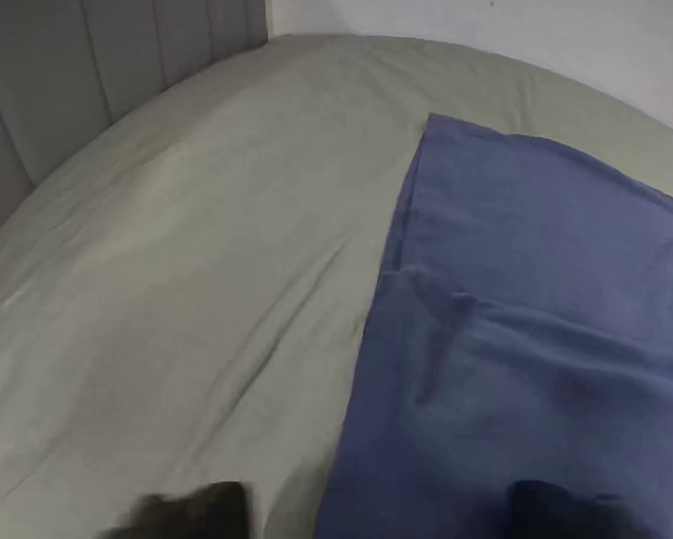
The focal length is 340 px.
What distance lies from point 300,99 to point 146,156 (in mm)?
183

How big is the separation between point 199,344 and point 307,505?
0.293 feet

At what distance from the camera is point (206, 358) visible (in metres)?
0.147

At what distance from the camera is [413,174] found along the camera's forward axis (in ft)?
0.826

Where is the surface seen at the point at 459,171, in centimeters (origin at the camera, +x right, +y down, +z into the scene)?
(9.6, -8.2, 25.7)

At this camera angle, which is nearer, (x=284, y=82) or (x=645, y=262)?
(x=645, y=262)

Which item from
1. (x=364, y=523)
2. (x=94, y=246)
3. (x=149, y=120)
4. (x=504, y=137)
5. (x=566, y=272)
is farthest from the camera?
(x=149, y=120)

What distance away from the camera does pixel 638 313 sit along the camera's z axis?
0.159m

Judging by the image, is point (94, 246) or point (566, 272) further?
point (94, 246)

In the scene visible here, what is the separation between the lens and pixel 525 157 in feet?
0.944

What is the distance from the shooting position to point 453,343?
14.7 centimetres

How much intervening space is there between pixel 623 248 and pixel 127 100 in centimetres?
66.0

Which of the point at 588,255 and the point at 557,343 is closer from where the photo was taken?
the point at 557,343

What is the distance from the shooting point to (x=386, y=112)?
1.136 feet

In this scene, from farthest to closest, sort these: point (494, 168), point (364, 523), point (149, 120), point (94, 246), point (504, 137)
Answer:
point (149, 120) → point (504, 137) → point (494, 168) → point (94, 246) → point (364, 523)

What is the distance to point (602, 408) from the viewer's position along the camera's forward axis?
4.66 inches

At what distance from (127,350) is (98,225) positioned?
0.457 ft

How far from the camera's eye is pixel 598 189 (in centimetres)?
26.3

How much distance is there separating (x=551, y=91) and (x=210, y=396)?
742 millimetres

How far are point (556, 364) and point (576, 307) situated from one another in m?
0.048

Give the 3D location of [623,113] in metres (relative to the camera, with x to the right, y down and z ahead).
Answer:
(0.641, -0.418, 0.561)

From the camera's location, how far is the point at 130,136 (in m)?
0.362

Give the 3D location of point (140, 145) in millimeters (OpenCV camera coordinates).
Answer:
(-220, -148, 334)
